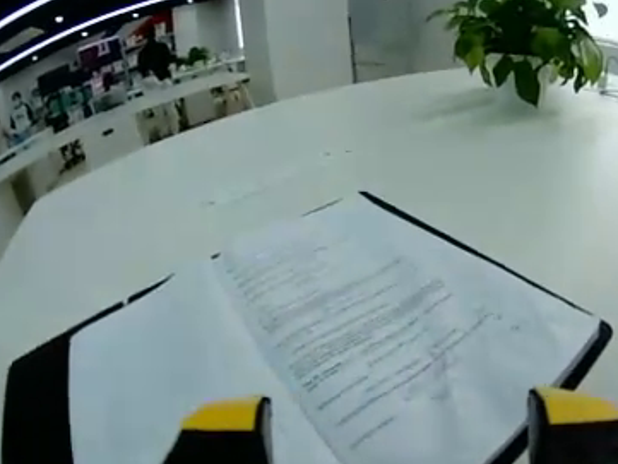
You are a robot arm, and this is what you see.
The segment joining the surface at x=98, y=290 and the surface at x=461, y=38 has a length of 0.859 m.
Judging by eye, the surface at x=144, y=33 is 5.397 m from the camera.
In this photo, of the surface at x=615, y=391 and the surface at x=98, y=290, the one closer to the camera is the surface at x=615, y=391.
Judging by eye, the surface at x=108, y=387 is 0.244 m from the camera.
